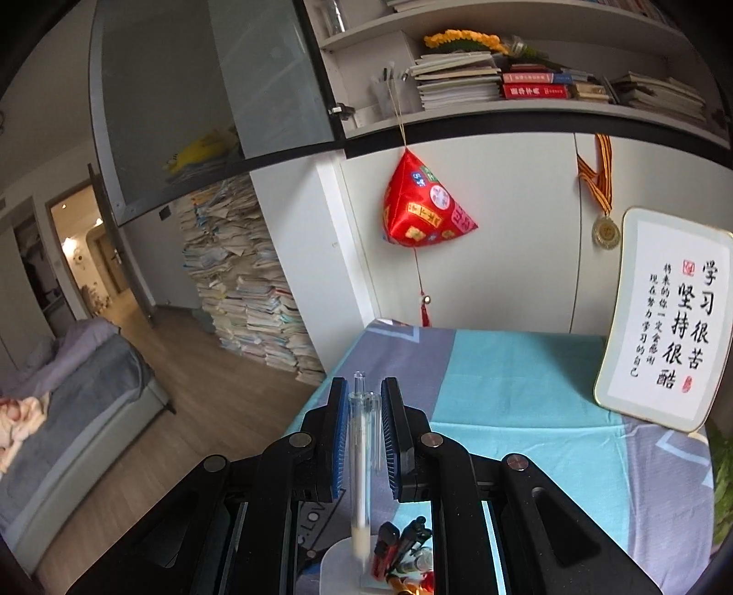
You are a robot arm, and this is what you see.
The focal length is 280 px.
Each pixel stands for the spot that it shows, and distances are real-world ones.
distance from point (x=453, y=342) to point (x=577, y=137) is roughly 460 millimeters
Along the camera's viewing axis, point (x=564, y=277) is 494 millimeters out.
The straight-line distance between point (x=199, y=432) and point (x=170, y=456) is 198 millimeters.
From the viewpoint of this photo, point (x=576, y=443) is 223 millimeters away.
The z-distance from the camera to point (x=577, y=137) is 333 millimeters.
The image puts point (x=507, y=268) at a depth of 554 millimeters.
